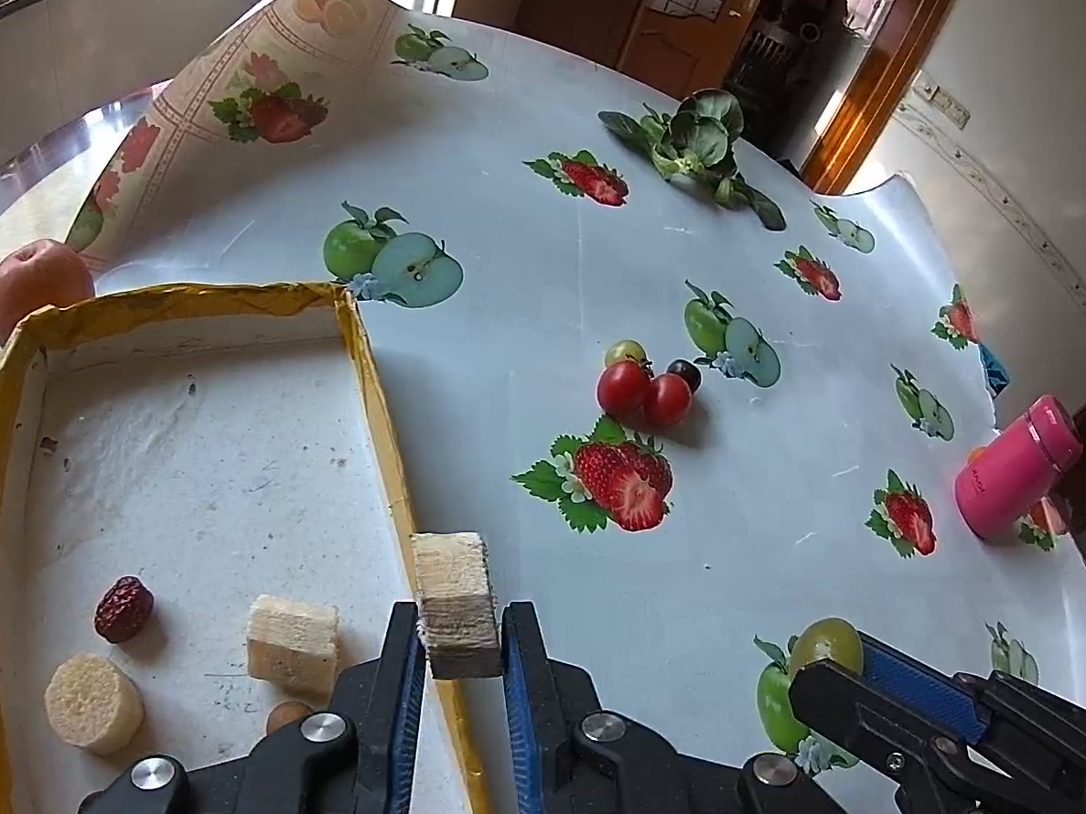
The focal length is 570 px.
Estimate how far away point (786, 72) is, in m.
2.01
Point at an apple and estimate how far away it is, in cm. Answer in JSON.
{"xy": [38, 276], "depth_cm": 22.7}
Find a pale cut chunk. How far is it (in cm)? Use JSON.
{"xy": [94, 705], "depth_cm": 16.1}
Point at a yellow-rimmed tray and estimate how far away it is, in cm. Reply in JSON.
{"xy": [201, 441], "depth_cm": 25.8}
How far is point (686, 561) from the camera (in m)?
0.28
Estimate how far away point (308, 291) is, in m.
0.28
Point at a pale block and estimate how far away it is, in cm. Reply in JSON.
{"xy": [455, 623], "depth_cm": 10.9}
